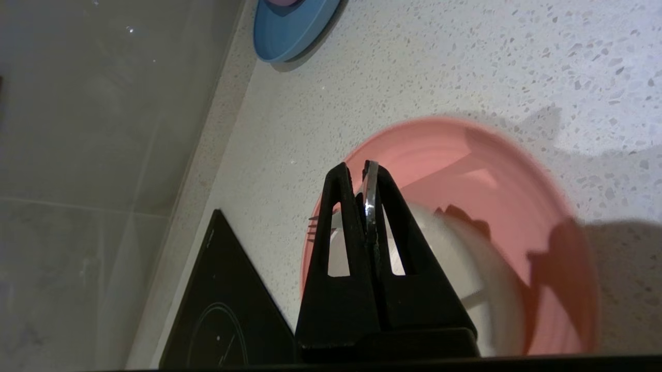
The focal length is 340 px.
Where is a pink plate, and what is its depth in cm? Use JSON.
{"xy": [465, 174], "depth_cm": 20.0}
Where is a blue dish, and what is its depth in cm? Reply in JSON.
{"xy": [288, 27], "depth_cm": 41.7}
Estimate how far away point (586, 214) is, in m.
0.16
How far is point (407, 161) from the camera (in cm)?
23.1
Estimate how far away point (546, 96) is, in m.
0.18
